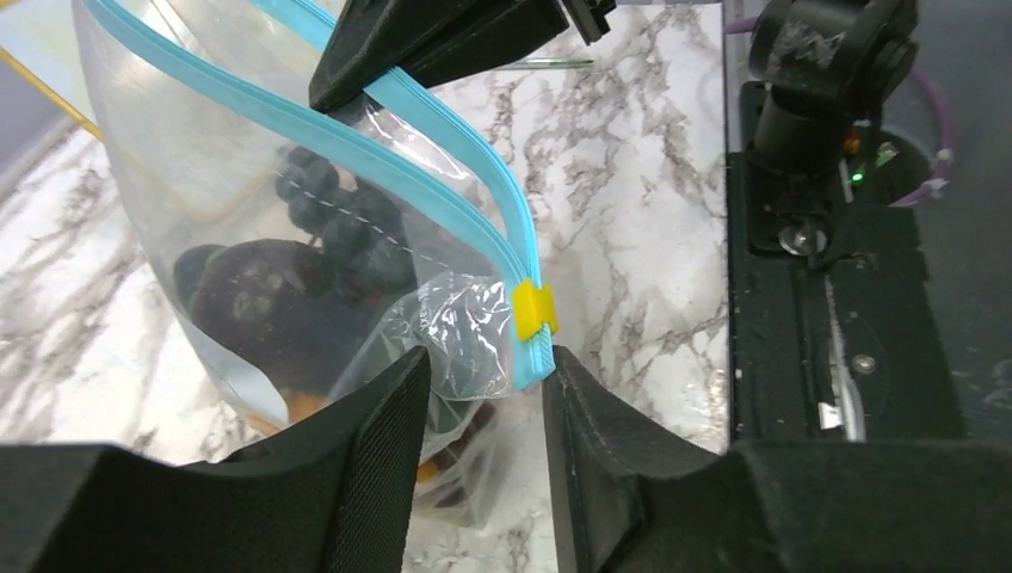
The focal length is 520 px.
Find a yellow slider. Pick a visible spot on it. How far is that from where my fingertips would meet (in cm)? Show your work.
Where the fingertips would meet: at (485, 357), depth ~ 14.9 cm
Yellow slider: at (536, 309), depth ~ 12.9 cm
Forward = object depth - fingertip depth = 12.9 - 14.9 = -2.0 cm
Right of the fingertips ~ 1.4 cm
Down from the fingertips ~ -1.4 cm
Distance = sqrt(forward**2 + right**2 + down**2) = sqrt((-2.0)**2 + 1.4**2 + (-1.4)**2) = 2.8 cm
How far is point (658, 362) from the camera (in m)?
0.338
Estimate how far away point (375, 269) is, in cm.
16.4
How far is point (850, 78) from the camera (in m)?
0.302
